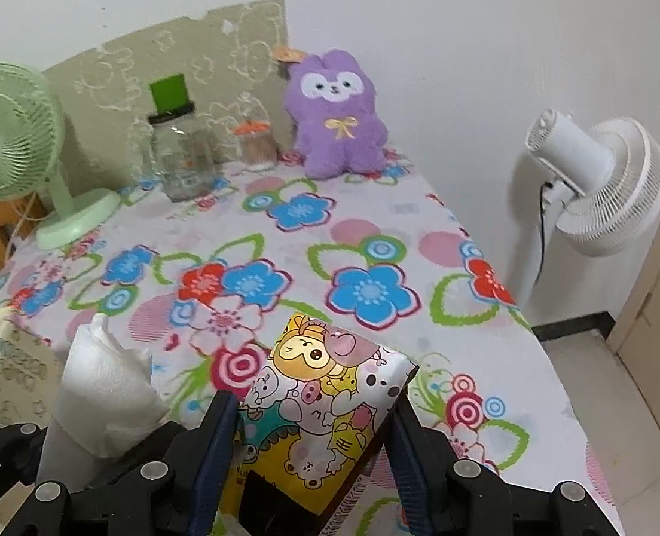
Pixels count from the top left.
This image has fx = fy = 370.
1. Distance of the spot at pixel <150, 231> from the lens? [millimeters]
about 454mm
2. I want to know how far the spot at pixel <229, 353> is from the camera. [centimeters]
about 27.7cm
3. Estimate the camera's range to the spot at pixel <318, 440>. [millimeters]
about 99mm
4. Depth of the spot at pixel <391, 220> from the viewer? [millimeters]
about 414mm
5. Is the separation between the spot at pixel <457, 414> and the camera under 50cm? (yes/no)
yes
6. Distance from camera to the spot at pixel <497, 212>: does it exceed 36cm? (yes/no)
yes
